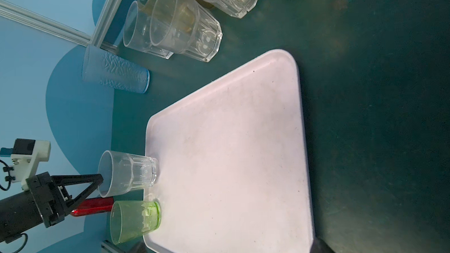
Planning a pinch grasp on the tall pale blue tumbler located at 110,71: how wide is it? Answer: Approximately 2.7 in
